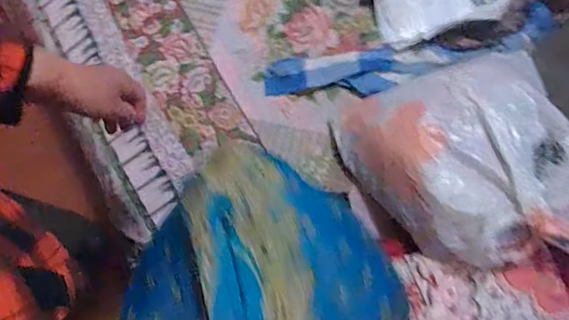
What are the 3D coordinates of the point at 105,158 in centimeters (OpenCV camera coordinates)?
(-33.2, -0.2, 86.2)

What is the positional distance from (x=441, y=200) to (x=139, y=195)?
50.5 cm

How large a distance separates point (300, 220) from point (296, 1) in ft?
2.026

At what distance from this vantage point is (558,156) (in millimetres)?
727

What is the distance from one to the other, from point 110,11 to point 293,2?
346 mm

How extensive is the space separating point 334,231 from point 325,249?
0.068 ft

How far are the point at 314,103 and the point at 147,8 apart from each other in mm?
360

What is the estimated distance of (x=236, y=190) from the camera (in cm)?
37.4

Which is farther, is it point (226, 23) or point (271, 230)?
point (226, 23)

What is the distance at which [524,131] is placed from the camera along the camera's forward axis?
0.740m

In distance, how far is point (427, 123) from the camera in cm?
75.9

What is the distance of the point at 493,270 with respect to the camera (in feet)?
2.674

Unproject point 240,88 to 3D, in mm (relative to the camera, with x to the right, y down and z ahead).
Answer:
(-83, -133, 886)

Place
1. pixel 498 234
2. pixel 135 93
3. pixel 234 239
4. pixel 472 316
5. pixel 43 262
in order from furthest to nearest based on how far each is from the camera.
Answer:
pixel 472 316
pixel 498 234
pixel 135 93
pixel 43 262
pixel 234 239

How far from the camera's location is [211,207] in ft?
1.173

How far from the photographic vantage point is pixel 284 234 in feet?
1.279

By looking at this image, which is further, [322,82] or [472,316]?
[322,82]

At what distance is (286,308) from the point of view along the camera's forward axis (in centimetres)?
36.0

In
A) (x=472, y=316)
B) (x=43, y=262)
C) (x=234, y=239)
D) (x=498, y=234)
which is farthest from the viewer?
(x=472, y=316)

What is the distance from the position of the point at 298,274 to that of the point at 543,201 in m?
0.479

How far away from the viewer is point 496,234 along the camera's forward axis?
2.275 ft

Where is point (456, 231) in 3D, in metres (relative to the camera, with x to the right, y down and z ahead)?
(0.241, 0.102, 0.721)

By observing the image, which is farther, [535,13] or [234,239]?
[535,13]
